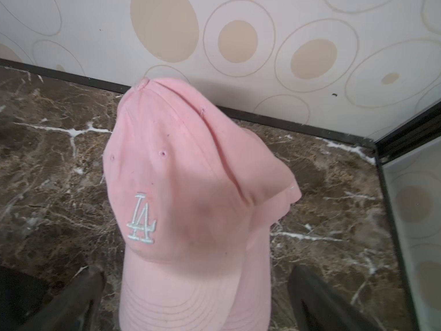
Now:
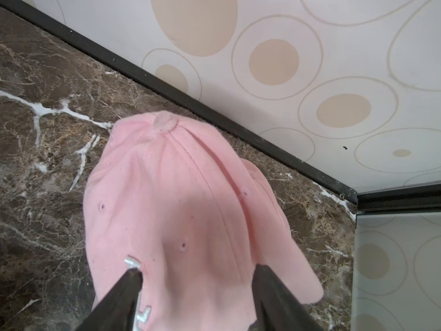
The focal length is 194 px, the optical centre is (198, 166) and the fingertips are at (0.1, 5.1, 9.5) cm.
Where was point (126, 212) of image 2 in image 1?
[129, 158]
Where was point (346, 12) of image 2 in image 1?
out of view
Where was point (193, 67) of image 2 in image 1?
[179, 72]
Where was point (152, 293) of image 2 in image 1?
[156, 209]
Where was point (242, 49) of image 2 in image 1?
[209, 41]
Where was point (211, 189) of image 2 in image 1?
[175, 111]
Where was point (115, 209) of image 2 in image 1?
[121, 157]
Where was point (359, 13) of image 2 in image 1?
out of view
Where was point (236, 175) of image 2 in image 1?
[193, 100]
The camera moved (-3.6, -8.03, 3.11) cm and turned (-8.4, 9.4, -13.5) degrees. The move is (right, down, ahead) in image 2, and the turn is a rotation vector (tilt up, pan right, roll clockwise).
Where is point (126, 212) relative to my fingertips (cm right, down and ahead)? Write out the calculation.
Match in image 1: (129, 158)
Lens distortion: small
Without the rotation = (129, 158) rotated by (8.4, -9.4, 13.5) degrees = (96, 106)
Parallax in y = 106 - 212 = -106 px
Pixels from centre = 106 - 166 = -60 px
Depth = (focal length * move down - pixels from centre * move ahead) / parallax = (194 * (-8.03) - (-60) * 3.11) / (-106) = (-1557.82 - (-186.6)) / (-106) = -1371.22 / (-106) = 12.9 cm
Right of the camera ~ -4.8 cm
Down from the camera ~ 2.9 cm
Offset = (right, down, depth) - fingertips = (-4.8, 2.9, 12.9) - (0.1, 5.1, 9.5) = (-4.9, -2.2, 3.4) cm
Would the fingertips close on that exact spot? no
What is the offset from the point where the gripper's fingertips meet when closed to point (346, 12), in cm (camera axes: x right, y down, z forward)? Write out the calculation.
Match in image 1: out of view, so can't triangulate
Depth ~ 17.4 cm
Right of the camera ~ 13.4 cm
Down from the camera ~ -12.9 cm
Offset = (right, down, depth) - fingertips = (13.4, -12.9, 17.4) - (0.1, 5.1, 9.5) = (13.3, -18.0, 7.9) cm
Would the fingertips close on that exact spot? no
